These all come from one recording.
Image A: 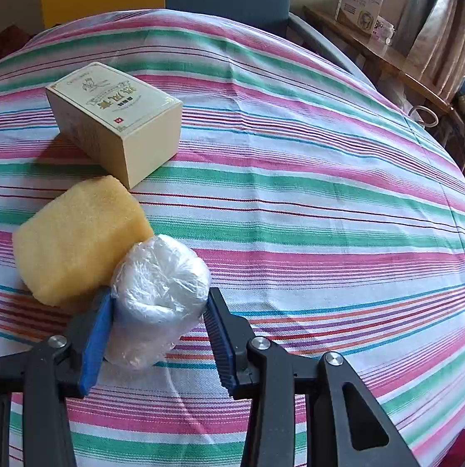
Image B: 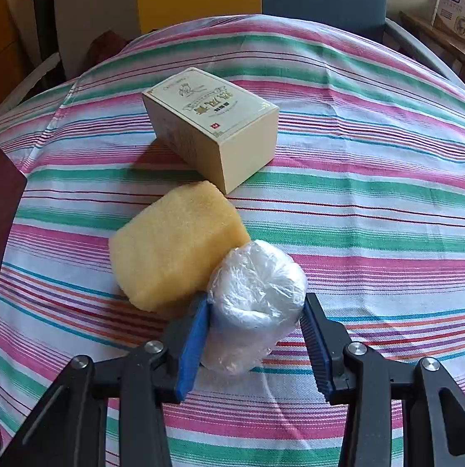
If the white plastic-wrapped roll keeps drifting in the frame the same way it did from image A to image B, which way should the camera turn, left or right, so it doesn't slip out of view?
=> Right
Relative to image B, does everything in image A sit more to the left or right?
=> Left
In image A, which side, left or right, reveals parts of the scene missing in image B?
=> Right
